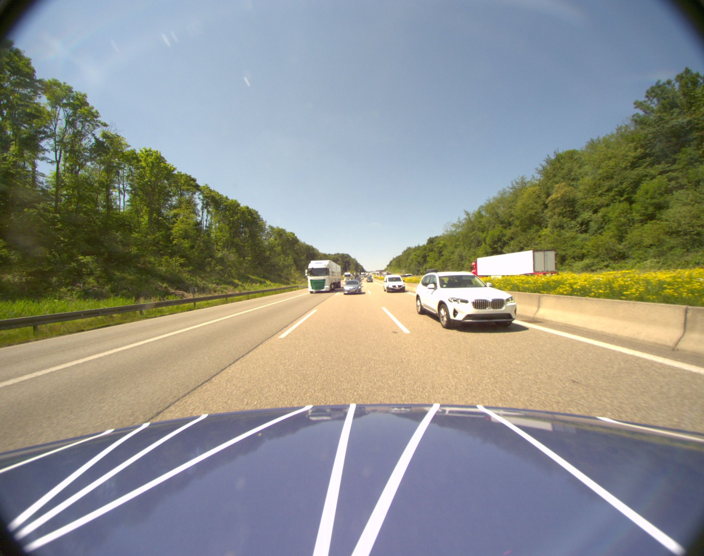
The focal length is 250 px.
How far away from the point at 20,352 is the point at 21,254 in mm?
27065

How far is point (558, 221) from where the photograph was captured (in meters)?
45.6

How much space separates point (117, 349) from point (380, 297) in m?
15.7

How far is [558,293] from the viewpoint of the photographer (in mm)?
7952

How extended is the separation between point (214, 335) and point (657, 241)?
4739cm

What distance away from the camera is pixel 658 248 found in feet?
93.9

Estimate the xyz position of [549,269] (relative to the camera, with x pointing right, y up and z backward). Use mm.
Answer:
(20831, 1209, -26315)

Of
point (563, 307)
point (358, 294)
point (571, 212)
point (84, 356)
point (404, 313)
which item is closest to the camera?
point (84, 356)

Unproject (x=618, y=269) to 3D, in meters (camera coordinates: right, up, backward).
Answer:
(34.27, 1.42, -31.93)

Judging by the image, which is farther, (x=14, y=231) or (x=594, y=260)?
(x=594, y=260)

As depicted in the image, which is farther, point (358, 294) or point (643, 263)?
point (643, 263)

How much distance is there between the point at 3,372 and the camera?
516cm

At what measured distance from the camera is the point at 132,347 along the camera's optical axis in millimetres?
6776

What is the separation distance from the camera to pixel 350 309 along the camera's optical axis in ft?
43.2

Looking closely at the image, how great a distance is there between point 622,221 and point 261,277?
3044 inches

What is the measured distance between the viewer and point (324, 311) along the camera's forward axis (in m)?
13.0

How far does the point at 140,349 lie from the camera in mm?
6621

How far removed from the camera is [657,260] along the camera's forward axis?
1108 inches

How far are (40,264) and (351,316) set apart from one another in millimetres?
30902

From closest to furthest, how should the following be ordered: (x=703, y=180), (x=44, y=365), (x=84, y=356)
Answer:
(x=44, y=365)
(x=84, y=356)
(x=703, y=180)

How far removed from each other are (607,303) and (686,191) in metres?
43.4

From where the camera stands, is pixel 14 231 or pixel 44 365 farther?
pixel 14 231

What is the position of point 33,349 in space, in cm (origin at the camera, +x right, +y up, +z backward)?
(-917, -197, -708)
